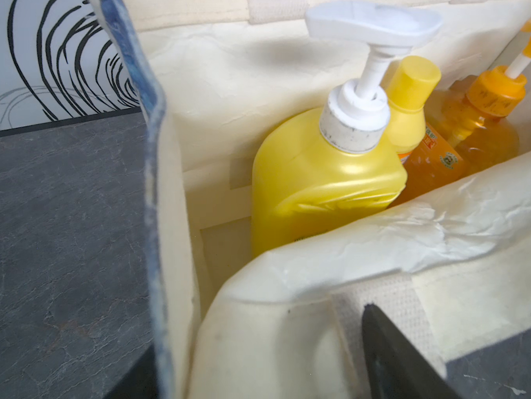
Question: Is the claim 'the white pump is nearer the camera than the yellow bottle seen at <329, 175>' true?
Answer: yes

Question: Could a small leftward step, from the camera's view, help line the gripper up with the white pump?
Answer: no

Question: From the camera's view, which way would the white pump have to be slid to move it toward the gripper, left or right?
Answer: left

